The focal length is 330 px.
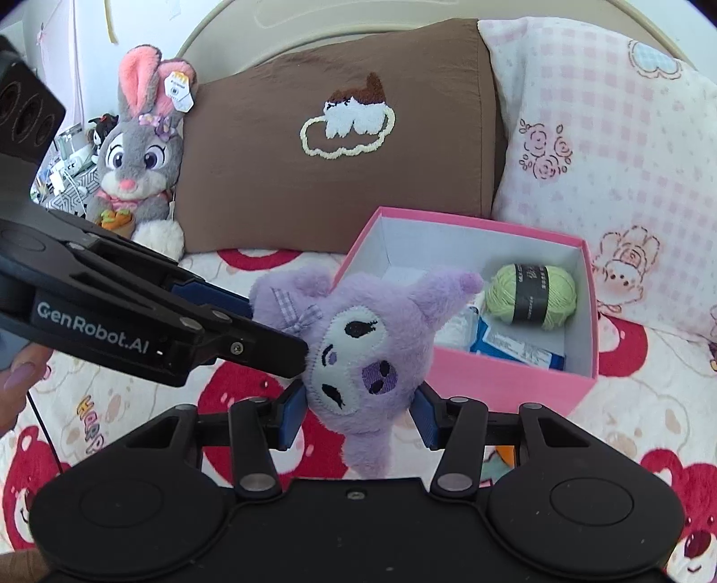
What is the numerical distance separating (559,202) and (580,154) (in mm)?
70

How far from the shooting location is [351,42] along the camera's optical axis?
380mm

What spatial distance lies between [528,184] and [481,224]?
0.280ft

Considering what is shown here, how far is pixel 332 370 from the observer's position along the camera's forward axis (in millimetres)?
131

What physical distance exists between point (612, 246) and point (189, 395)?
0.60 metres

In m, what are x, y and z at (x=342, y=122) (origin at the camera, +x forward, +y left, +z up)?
(0.408, 0.017, 0.259)

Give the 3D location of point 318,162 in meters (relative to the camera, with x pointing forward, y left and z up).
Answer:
(0.449, 0.053, 0.215)

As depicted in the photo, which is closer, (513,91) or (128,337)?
(128,337)

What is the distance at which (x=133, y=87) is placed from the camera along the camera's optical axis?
43.8 centimetres

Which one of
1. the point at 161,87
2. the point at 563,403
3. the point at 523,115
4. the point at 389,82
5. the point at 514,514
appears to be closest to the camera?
the point at 514,514

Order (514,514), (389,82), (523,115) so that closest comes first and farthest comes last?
(514,514) < (523,115) < (389,82)

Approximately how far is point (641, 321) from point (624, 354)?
7.4 cm

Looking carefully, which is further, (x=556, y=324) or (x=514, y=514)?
(x=556, y=324)

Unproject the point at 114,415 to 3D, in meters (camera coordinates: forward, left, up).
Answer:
(0.397, 0.370, -0.160)

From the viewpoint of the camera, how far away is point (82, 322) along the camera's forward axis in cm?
6.1

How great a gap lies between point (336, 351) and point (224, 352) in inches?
1.75

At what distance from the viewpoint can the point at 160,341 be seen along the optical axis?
75 mm

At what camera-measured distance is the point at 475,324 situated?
391mm

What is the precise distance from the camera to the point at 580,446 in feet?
0.21

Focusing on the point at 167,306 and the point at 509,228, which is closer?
the point at 167,306

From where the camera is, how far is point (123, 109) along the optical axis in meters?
0.46

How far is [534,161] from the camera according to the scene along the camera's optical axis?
0.34 meters

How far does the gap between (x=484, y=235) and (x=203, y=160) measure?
0.52 m
